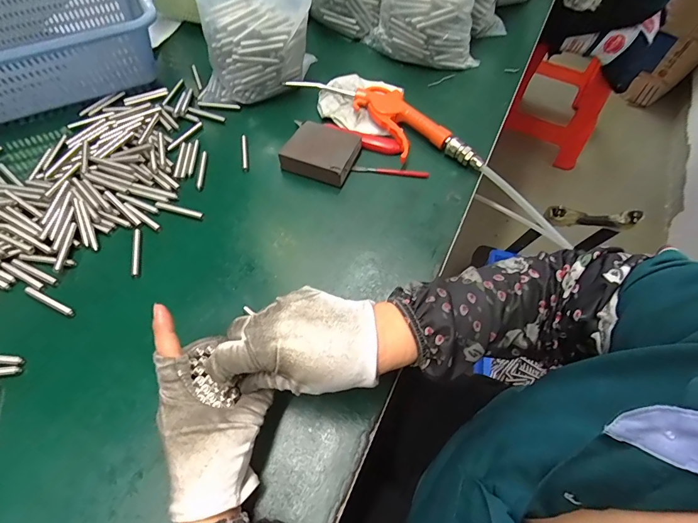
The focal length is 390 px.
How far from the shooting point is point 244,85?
1.674 ft

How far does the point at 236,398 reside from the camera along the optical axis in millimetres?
288

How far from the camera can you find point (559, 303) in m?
0.297

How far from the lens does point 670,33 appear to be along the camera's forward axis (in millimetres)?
1780

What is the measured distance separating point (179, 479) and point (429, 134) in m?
0.448

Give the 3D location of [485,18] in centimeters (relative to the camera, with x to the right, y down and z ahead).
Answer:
(21.9, -38.9, 61.9)

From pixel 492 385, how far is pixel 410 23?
507 mm

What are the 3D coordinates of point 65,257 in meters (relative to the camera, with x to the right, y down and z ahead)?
(-0.296, -0.004, 0.403)

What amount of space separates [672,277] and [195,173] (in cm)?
46.9

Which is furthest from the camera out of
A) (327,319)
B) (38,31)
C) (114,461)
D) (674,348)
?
(38,31)

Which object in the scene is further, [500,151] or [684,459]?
[500,151]

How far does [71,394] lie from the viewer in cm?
34.2

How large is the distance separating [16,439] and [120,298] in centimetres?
13.8

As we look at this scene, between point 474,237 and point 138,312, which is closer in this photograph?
point 138,312

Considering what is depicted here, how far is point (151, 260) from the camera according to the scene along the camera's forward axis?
0.411m

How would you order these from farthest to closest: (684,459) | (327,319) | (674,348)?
(327,319) > (674,348) > (684,459)

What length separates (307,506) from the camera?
11.79 inches

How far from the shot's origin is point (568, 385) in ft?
0.828

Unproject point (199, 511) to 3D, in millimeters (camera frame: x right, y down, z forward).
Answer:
(-97, 163, 252)

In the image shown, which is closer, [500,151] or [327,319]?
[327,319]

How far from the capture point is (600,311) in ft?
0.881

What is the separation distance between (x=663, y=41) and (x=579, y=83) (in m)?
0.370

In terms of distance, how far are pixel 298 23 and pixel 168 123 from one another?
0.699 ft
